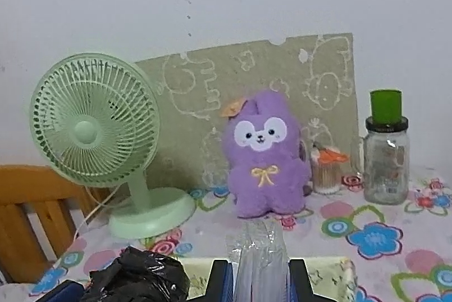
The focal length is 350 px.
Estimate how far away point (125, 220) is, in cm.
59.7
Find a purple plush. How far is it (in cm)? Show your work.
Location: (260, 142)
Opposite edges: (228, 159), (299, 148)
Span in the image = sqrt((299 - 228)**2 + (159 - 148)**2) = 72 px
Real span ~ 12.3 cm
Depth = focal length * real span / span in the image = 350 * 12.3 / 72 = 59.8 cm
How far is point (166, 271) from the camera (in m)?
0.151
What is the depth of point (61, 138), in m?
0.458
